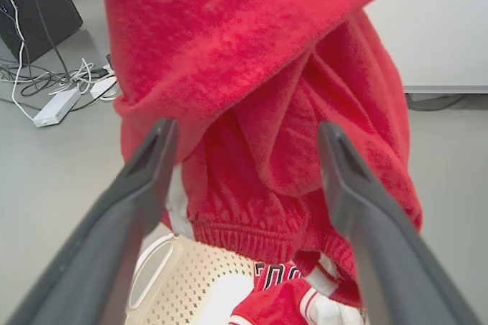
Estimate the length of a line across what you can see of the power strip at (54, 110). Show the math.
Actual span ≈ 20.2 cm
Endpoints: (40, 127), (75, 88)
Span in pixels = √((75 − 40)² + (127 − 88)²) = 52 px
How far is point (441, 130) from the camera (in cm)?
76.5
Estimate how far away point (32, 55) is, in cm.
183.7
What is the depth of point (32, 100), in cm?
143.2
